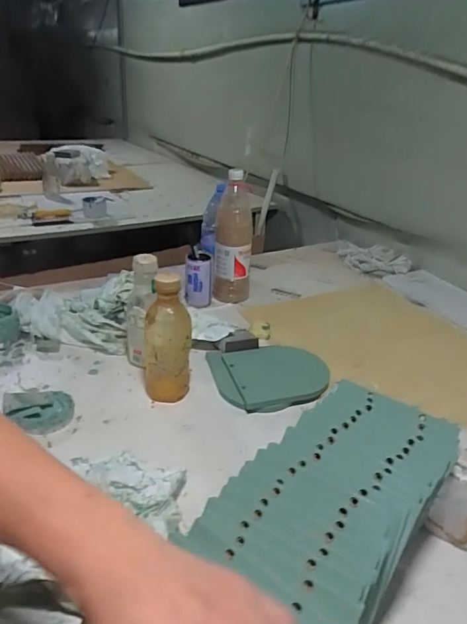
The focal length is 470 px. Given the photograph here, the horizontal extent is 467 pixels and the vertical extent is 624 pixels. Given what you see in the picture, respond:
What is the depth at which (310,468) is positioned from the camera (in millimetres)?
476

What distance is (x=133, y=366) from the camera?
0.852 meters

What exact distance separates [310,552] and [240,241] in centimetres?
85.8

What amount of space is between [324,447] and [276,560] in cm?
14.3

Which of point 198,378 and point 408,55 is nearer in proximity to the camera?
point 198,378

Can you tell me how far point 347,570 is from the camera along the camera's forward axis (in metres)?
0.379

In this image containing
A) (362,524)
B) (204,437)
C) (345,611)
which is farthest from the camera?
(204,437)

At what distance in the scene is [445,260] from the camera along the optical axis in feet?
4.233

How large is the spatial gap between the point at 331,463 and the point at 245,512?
0.365ft

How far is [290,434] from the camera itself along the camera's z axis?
1.692ft

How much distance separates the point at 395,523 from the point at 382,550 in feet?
0.103

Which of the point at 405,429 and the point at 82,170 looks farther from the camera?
the point at 82,170

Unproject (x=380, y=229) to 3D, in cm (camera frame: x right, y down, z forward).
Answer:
(48.8, -27.3, 154.4)

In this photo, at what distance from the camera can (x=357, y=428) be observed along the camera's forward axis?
1.743ft

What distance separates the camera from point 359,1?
1.397m

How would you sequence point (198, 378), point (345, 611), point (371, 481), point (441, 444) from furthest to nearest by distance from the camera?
point (198, 378)
point (441, 444)
point (371, 481)
point (345, 611)

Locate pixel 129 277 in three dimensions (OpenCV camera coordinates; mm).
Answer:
(-209, -70, 939)

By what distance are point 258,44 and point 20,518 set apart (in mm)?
2052

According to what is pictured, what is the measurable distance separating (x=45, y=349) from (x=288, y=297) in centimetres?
61.7

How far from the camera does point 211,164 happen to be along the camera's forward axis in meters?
2.506

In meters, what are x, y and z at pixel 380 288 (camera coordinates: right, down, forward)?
(0.382, -0.061, 1.208)

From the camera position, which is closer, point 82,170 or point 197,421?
point 197,421

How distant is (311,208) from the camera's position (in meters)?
1.802
